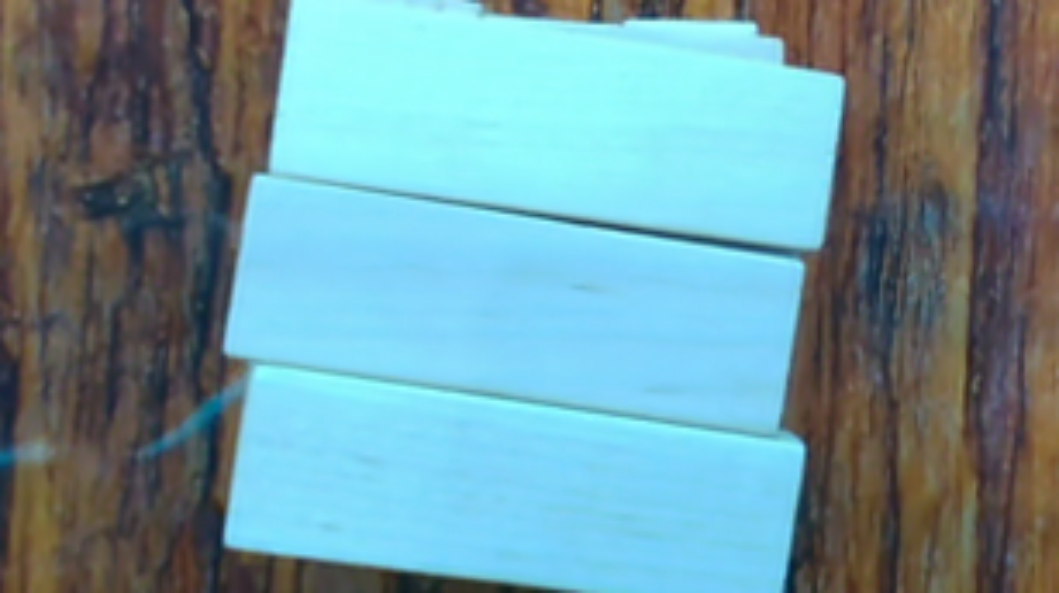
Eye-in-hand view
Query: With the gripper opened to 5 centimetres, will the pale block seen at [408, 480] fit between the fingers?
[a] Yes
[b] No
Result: a
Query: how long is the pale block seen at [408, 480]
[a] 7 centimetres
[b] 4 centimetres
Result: a
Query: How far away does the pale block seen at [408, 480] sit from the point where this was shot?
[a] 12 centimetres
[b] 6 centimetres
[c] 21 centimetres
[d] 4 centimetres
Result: c
